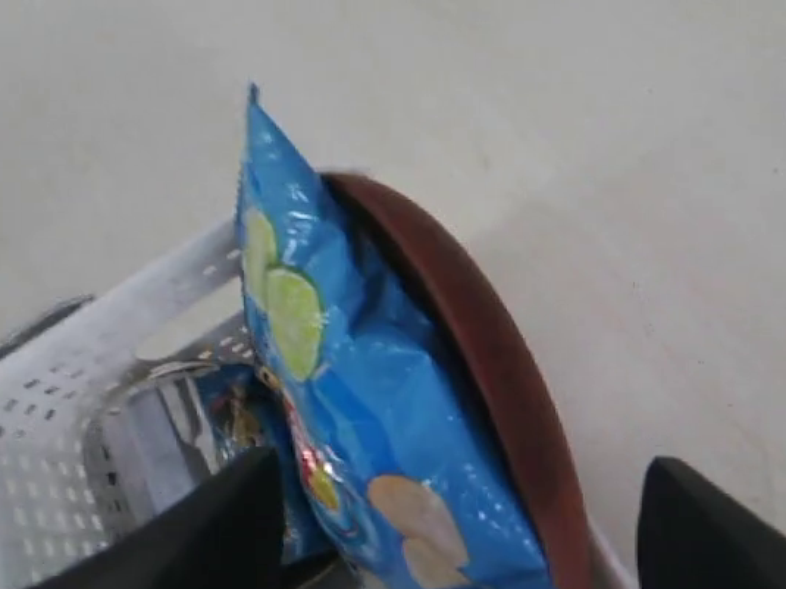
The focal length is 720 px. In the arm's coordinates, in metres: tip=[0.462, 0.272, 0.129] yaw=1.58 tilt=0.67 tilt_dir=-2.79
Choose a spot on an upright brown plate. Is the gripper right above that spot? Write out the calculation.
Upright brown plate: pixel (488, 382)
Spot straight below the gripper: (475, 527)
Error right in the picture ≈ 0.004 m
Error up in the picture ≈ 0.026 m
Picture right, in the arm's axes = (cos(yaw), sin(yaw)) = (cos(1.58), sin(1.58)) = (-0.009, 1.000)
Picture up, in the arm's axes = (-sin(yaw), cos(yaw)) = (-1.000, -0.009)
Move = error right × picture right + error up × picture up = 0.004 × (-0.009, 1.000) + 0.026 × (-1.000, -0.009) = (-0.026, 0.004) m
New position = tip + move = (0.462, 0.272) + (-0.026, 0.004) = (0.436, 0.276) m
Length of the move = √((-0.026)² + 0.004²) = 0.026 m
Lined up (within 0.02 m)? 0.026 ≥ 0.02, so no
